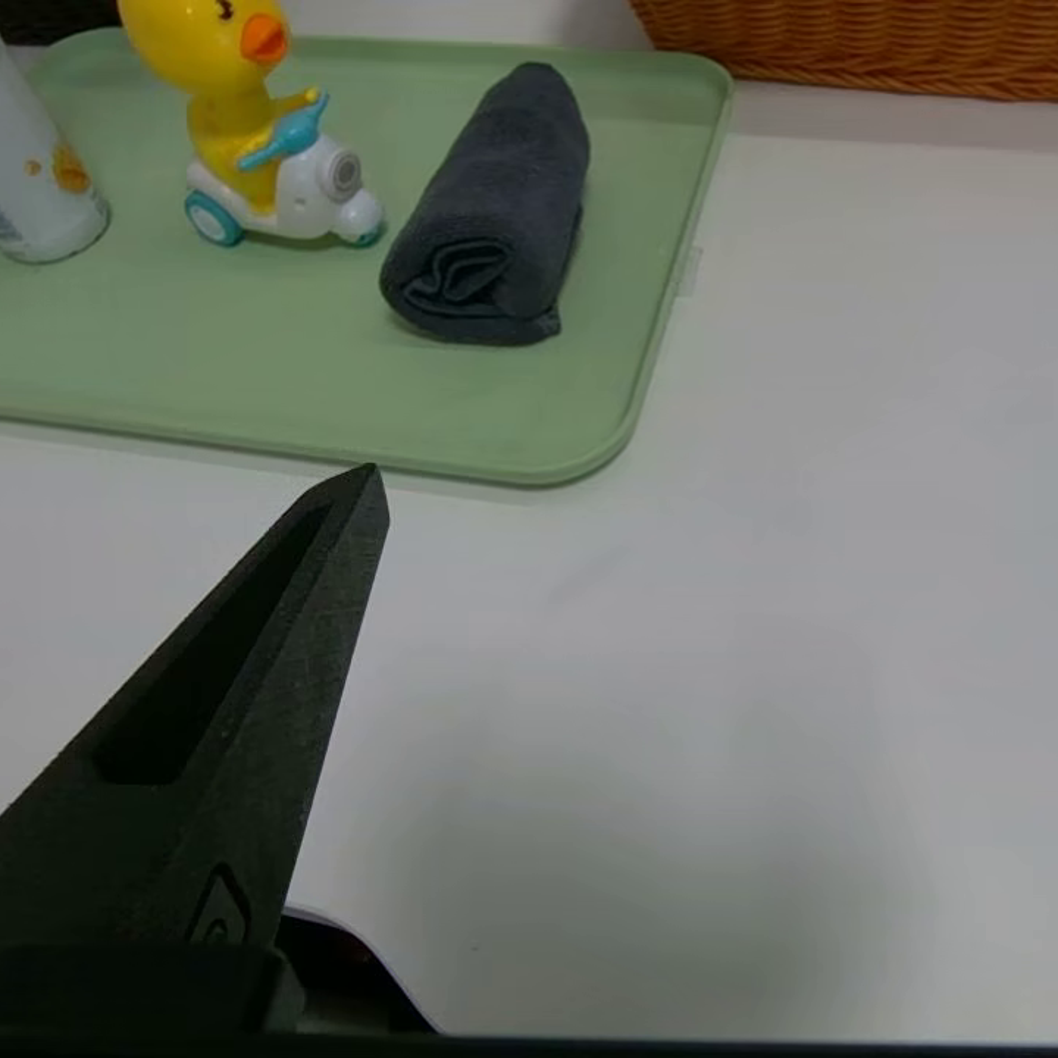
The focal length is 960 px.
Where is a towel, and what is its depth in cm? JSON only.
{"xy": [476, 262], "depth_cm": 34.6}
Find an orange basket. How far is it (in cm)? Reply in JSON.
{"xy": [999, 49], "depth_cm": 42.1}
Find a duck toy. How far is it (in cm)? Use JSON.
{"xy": [275, 178], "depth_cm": 38.4}
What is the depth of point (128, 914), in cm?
6.2
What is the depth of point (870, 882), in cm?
25.1
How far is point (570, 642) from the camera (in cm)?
29.7
